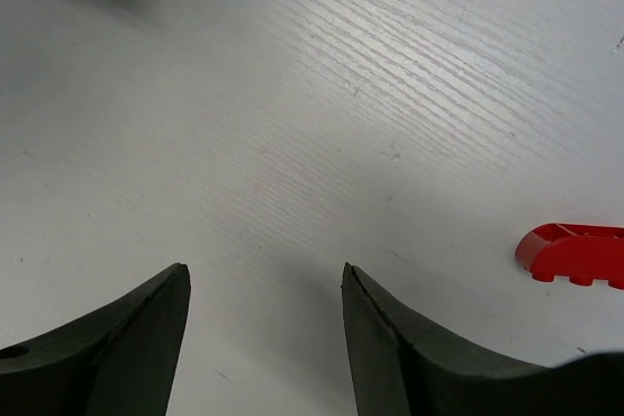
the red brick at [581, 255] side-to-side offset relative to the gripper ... right: 0.14 metres
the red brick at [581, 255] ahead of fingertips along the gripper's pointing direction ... 0.03 metres
